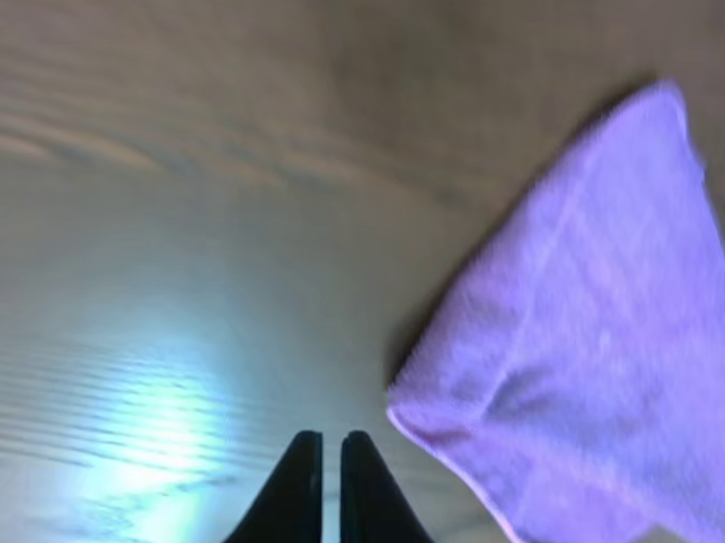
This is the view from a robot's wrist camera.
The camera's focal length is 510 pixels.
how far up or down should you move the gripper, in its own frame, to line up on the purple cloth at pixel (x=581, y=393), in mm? down by 137 millimetres
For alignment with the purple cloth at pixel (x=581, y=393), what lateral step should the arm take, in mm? right by 161 millimetres
